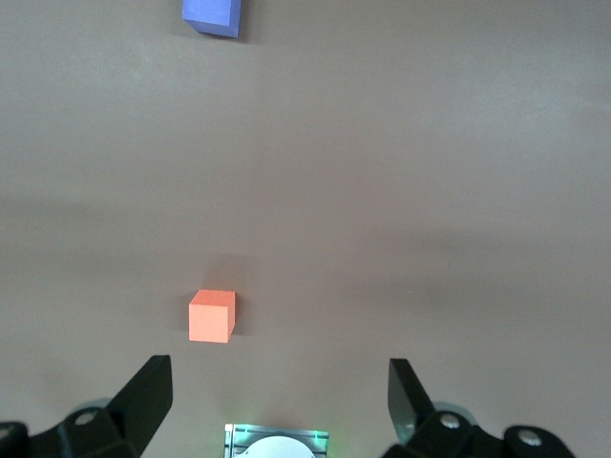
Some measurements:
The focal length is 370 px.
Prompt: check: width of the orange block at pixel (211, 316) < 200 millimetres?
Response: yes

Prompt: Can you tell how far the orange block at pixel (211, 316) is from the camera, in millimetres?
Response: 567 millimetres

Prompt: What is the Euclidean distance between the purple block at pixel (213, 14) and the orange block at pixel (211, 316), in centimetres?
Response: 41.8 centimetres

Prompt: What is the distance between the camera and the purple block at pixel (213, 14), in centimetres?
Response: 45.9 centimetres

